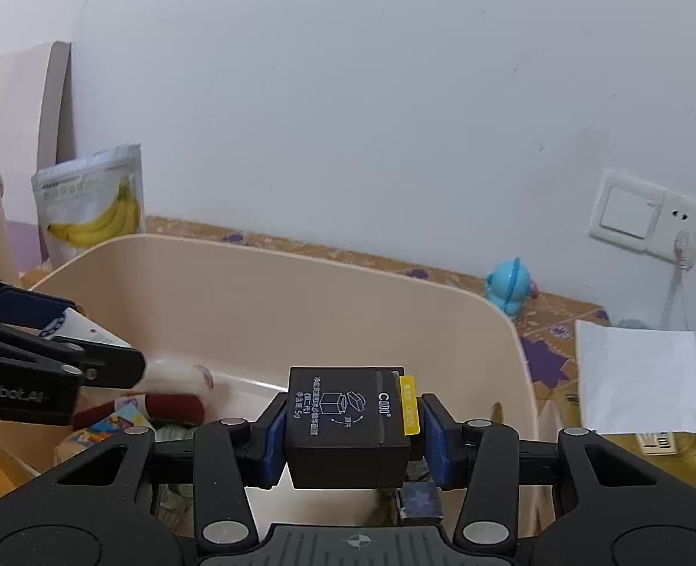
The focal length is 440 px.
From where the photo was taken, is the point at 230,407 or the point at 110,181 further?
the point at 110,181

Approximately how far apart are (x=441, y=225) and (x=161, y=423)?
1.308 feet

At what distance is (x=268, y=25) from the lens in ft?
1.529

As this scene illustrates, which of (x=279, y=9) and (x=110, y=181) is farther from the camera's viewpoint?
(x=279, y=9)

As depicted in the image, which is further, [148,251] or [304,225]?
[304,225]

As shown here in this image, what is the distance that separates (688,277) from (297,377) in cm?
59.4

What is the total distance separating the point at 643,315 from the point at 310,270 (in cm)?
49.4

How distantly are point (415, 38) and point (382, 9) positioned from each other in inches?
2.01

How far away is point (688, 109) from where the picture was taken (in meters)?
0.381

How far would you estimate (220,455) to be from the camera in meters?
0.081

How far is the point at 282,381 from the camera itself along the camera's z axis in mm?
339

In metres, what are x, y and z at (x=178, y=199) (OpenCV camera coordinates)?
(-0.249, -0.124, 0.610)

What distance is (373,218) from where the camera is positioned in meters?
0.556

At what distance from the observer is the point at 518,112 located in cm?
45.1

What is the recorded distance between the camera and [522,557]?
5.1 centimetres

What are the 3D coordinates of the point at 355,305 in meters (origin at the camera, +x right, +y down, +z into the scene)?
(0.005, 0.015, 0.298)

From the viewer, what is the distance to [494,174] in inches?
19.35
